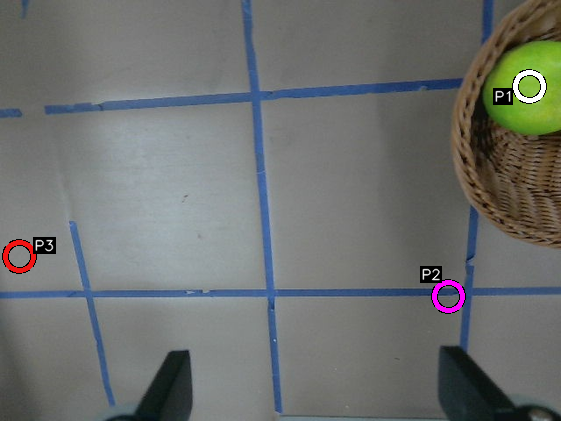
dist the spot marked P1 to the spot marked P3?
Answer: My estimate is 0.609 metres.
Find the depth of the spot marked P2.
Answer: The spot marked P2 sits about 0.489 metres away.
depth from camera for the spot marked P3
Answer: Roughly 0.535 metres from the viewpoint.
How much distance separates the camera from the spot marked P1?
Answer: 0.338 metres or so.
